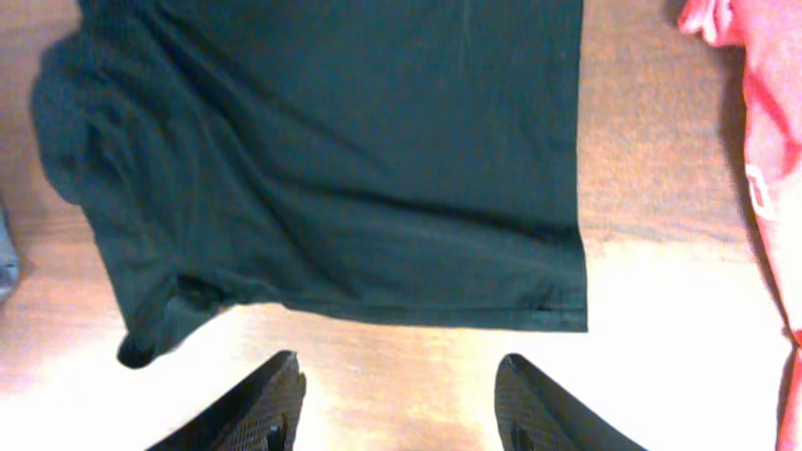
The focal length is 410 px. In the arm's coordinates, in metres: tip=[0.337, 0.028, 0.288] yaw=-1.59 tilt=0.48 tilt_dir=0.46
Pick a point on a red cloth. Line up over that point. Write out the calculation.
Red cloth: pixel (756, 24)
Where the gripper would land: (472, 259)
Offset right in the picture ≈ 0.207 m
Offset up in the picture ≈ 0.181 m
Picture right, in the arm's axes = (cos(yaw), sin(yaw)) = (cos(-1.59), sin(-1.59)) = (-0.019, -1.000)
Picture up, in the arm's axes = (-sin(yaw), cos(yaw)) = (1.000, -0.019)
Move = offset right × picture right + offset up × picture up = 0.207 × (-0.019, -1.000) + 0.181 × (1.000, -0.019) = (0.177, -0.210) m
Goal = tip + move = (0.337, 0.028) + (0.177, -0.210) = (0.514, -0.182) m
Length of the move = √(0.177² + (-0.210)²) = 0.275 m
Lined up to begin with (within 0.02 m)? 0.275 ≥ 0.02, so no
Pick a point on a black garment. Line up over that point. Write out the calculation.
Black garment: pixel (310, 150)
Where the gripper would land: (472, 259)
Offset right in the picture ≈ -0.164 m
Offset up in the picture ≈ 0.107 m
Picture right, in the arm's axes = (cos(yaw), sin(yaw)) = (cos(-1.59), sin(-1.59)) = (-0.019, -1.000)
Picture up, in the arm's axes = (-sin(yaw), cos(yaw)) = (1.000, -0.019)
Move = offset right × picture right + offset up × picture up = -0.164 × (-0.019, -1.000) + 0.107 × (1.000, -0.019) = (0.110, 0.162) m
Goal = tip + move = (0.337, 0.028) + (0.110, 0.162) = (0.447, 0.190) m
Length of the move = √(0.110² + 0.162²) = 0.196 m
Lined up to begin with (within 0.02 m)? 0.196 ≥ 0.02, so no
